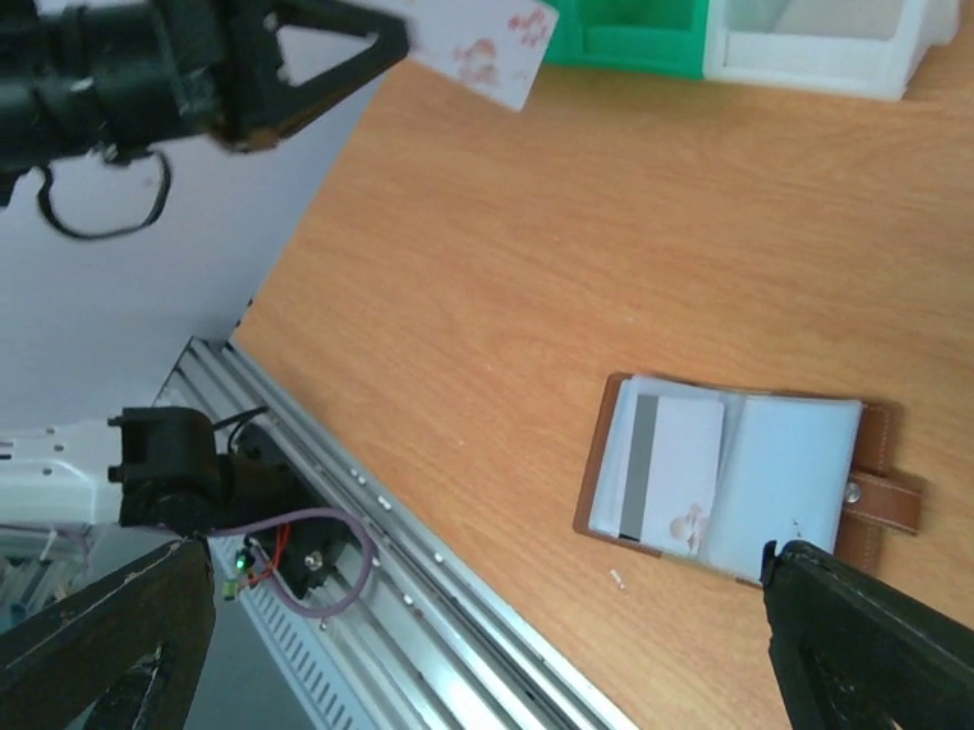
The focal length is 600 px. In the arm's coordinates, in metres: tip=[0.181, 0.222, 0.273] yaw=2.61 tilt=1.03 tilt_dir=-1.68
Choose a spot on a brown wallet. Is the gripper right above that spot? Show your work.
Brown wallet: at (880, 502)
Going straight down, the gripper lands at: (792, 623)
Gap right in the picture ≈ 0.050 m
Gap up in the picture ≈ 0.050 m
Picture right, in the arm's axes = (cos(yaw), sin(yaw)) = (cos(2.61), sin(2.61)) = (-0.862, 0.507)
Picture up, in the arm's axes = (-sin(yaw), cos(yaw)) = (-0.507, -0.862)
Move = gap right × picture right + gap up × picture up = 0.050 × (-0.862, 0.507) + 0.050 × (-0.507, -0.862) = (-0.068, -0.018) m
Goal = tip + move = (0.181, 0.222) + (-0.068, -0.018) = (0.113, 0.204) m
Distance to move = √((-0.068)² + (-0.018)²) = 0.070 m
Lined up (within 0.02 m)? 0.070 ≥ 0.02, so no
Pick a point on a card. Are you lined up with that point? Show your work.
Card: at (489, 44)
Going straight down, the gripper lands at: (792, 623)
Gap right in the picture ≈ -0.054 m
Gap up in the picture ≈ 0.257 m
Picture right, in the arm's axes = (cos(yaw), sin(yaw)) = (cos(2.61), sin(2.61)) = (-0.862, 0.507)
Picture up, in the arm's axes = (-sin(yaw), cos(yaw)) = (-0.507, -0.862)
Move = gap right × picture right + gap up × picture up = -0.054 × (-0.862, 0.507) + 0.257 × (-0.507, -0.862) = (-0.084, -0.249) m
Goal = tip + move = (0.181, 0.222) + (-0.084, -0.249) = (0.097, -0.027) m
Distance to move = √((-0.084)² + (-0.249)²) = 0.263 m
Lined up (within 0.02 m)? 0.263 ≥ 0.02, so no
